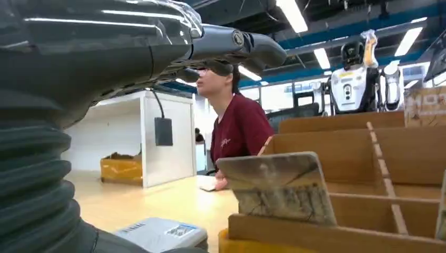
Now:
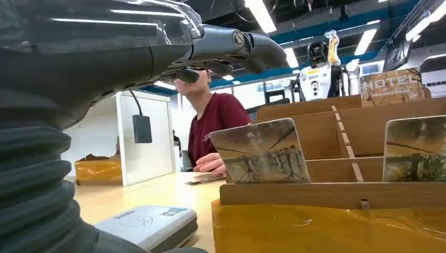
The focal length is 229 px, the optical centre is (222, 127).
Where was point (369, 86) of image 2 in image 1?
[416, 102]
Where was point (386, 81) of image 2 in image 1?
[439, 97]
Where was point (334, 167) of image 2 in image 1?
[367, 206]
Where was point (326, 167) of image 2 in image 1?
[357, 205]
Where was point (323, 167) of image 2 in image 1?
[353, 205]
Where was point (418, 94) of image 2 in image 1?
out of view
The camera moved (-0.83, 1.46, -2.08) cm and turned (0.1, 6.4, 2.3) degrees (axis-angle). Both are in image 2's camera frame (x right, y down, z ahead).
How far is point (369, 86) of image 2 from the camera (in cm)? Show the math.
Same point in image 1: (416, 102)
Lens distortion: small
Without the rotation = (416, 102) rotated by (-0.1, -6.4, -2.3) degrees = (375, 98)
Shift in y = 98 - 86 = 12 px
Pixels from centre = 98 - 127 = -29 px
Depth = (focal length * move down - pixels from centre * move ahead) / shift = (229 * 1.46 - (-29) * (-2.08)) / 12 = (334.34 - 60.32) / 12 = 274.02 / 12 = 22.8 cm
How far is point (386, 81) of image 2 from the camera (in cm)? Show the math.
Same point in image 1: (439, 97)
Lens distortion: small
Without the rotation = (439, 97) rotated by (-0.1, -6.4, -2.3) degrees = (394, 93)
Shift in y = 93 - 81 = 12 px
Pixels from centre = 93 - 127 = -34 px
Depth = (focal length * move down - pixels from centre * move ahead) / shift = (229 * 1.46 - (-34) * (-2.08)) / 12 = (334.34 - 70.72) / 12 = 263.62 / 12 = 22.0 cm
